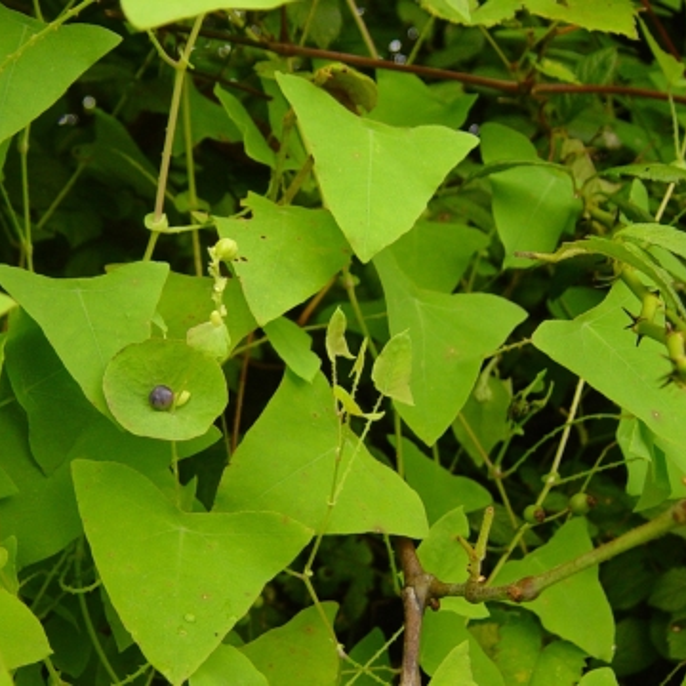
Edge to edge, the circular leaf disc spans 25 mm.
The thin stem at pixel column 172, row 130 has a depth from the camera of 329 mm.
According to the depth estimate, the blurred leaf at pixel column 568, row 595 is 388 mm from the camera.
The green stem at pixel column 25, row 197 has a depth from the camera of 369 mm.
